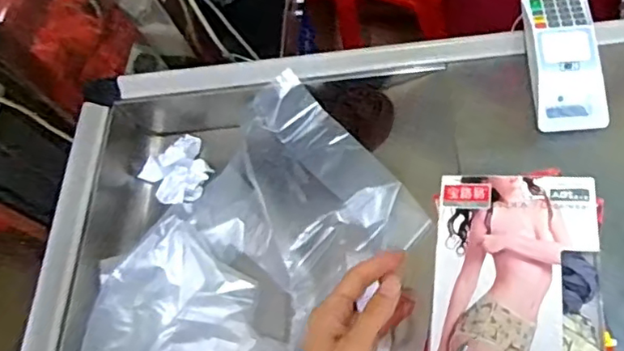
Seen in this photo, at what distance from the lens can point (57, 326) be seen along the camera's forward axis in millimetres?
678

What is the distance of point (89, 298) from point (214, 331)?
136 millimetres

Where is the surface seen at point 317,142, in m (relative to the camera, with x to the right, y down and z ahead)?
(0.011, -0.042, 0.726)

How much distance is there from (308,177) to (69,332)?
0.287m

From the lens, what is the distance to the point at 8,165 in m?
1.003

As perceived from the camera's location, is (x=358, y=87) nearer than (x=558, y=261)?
No

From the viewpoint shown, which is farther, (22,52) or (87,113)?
(22,52)

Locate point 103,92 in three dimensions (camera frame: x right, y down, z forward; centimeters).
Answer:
(-24.8, -10.7, 78.6)

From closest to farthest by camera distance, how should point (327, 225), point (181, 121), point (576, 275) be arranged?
point (576, 275)
point (327, 225)
point (181, 121)

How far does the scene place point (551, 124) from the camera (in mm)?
620

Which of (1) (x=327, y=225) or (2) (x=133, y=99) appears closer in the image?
(1) (x=327, y=225)

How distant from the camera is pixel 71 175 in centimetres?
74.1

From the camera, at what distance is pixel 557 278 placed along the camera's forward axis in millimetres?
400

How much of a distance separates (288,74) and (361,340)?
1.384 feet

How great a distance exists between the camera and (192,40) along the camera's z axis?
0.795 meters

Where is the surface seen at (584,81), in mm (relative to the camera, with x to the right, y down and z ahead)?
(306, -105, 607)

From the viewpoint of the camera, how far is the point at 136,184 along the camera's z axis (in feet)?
2.657

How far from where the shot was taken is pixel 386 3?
131.7 cm

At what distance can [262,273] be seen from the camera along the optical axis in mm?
738

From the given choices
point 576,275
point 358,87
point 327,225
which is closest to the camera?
point 576,275

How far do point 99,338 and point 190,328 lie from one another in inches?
3.53

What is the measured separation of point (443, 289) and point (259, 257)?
35.2cm

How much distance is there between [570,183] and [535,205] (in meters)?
0.033
